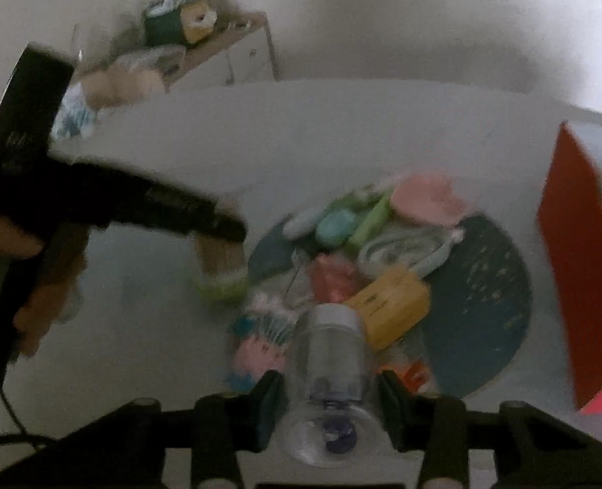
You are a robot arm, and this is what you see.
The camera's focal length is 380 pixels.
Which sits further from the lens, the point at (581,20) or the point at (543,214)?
point at (581,20)
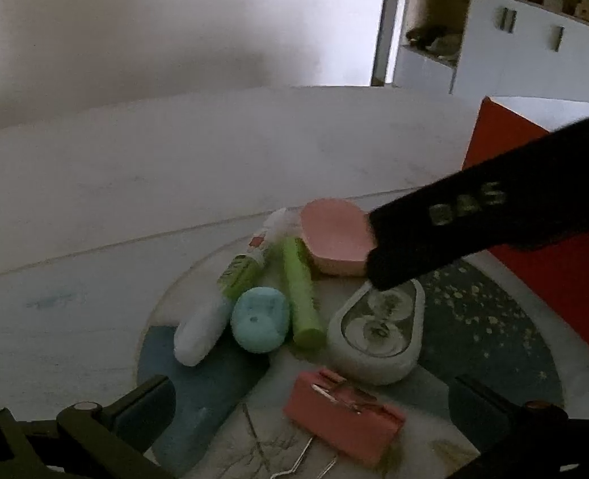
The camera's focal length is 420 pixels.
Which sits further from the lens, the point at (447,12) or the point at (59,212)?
point at (447,12)
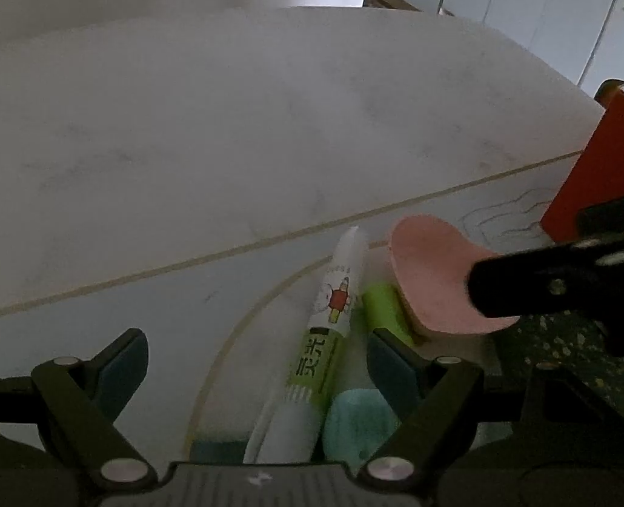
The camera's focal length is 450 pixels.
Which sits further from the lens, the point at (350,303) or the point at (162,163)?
point at (162,163)
